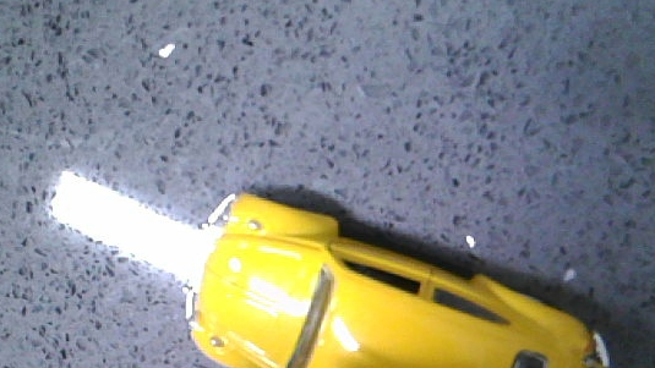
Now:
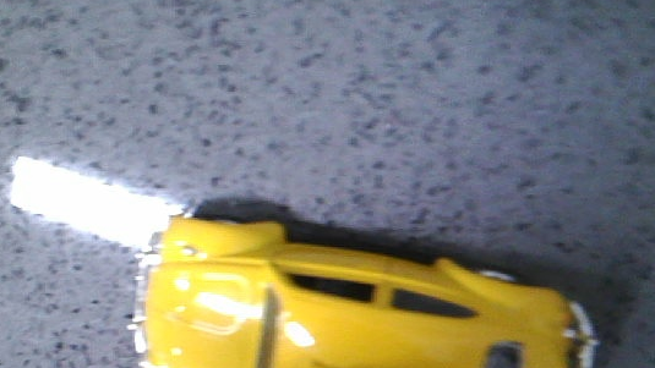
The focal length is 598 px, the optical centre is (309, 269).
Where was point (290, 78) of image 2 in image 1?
[554, 132]
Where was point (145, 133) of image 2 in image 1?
[398, 167]
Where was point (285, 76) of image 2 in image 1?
[550, 129]
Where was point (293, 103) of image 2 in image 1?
[553, 155]
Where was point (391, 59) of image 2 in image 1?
out of view
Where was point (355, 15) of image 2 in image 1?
[630, 82]
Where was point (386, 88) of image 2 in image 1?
[650, 152]
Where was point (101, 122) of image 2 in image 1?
[357, 152]
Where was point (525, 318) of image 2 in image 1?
moved
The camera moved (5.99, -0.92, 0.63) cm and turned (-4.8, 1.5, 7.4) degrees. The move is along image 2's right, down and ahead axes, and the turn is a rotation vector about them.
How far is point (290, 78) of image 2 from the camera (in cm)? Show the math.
Match in image 1: (554, 132)
Lens distortion: small
With the camera's turn undone = (554, 132) rotated by (4.8, -1.5, -7.4) degrees = (519, 50)
Shift in x = 519 - 290 = 229 px
Pixels from centre = 519 - 309 = 210 px
Depth = (focal length · move right - pixels from centre · move ahead) / shift = (598 · 5.99 - 210 · 0.63) / 229 = (3582.02 - 132.3) / 229 = 3449.72 / 229 = 15.1 cm
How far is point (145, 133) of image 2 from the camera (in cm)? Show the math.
Match in image 1: (398, 167)
Lens distortion: small
With the camera's turn undone = (398, 167) rotated by (4.8, -1.5, -7.4) degrees = (366, 105)
Shift in x = 366 - 145 = 221 px
Pixels from centre = 366 - 309 = 57 px
Depth = (focal length · move right - pixels from centre · move ahead) / shift = (598 · 5.99 - 57 · 0.63) / 221 = (3582.02 - 35.91) / 221 = 3546.11 / 221 = 16.0 cm
